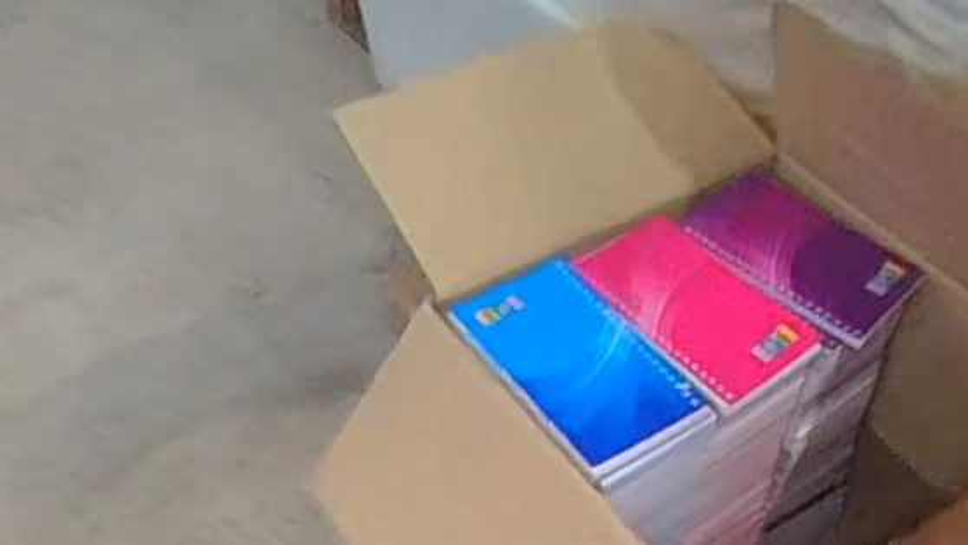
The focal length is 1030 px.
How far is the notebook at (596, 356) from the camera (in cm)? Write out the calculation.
Edges: (501, 282), (656, 447)
Real span ≈ 12.4 cm
Span in the image = √((656 - 501)² + (447 - 282)²) = 226 px
Depth = focal length · real span / span in the image = 1030 · 12.4 / 226 = 56.5 cm
